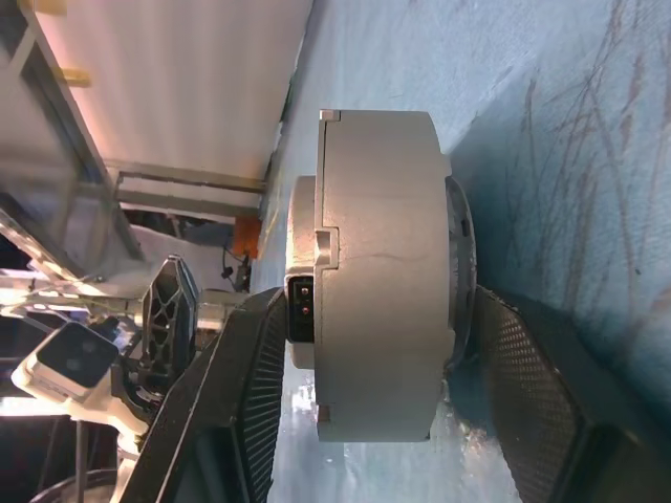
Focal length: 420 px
Looking at this photo, is the spot at <431, 253> or the spot at <46, 254> farther from where the picture was taken? -> The spot at <46, 254>
If I'm looking through this camera, how far away is the spot at <329, 310>? -> 8.6 cm
Say the depth of the spot at <19, 55>. -> 61.7 cm
From this vantage point, how far off is the spot at <39, 109>? -> 73.1 cm
what is distance between the spot at <42, 362> and the spot at <329, 310> -> 24.4 cm
How far off is the spot at <42, 362> from whoever took this picture? -> 24.8 cm
Find the depth of the spot at <312, 220>. -> 10.3 cm
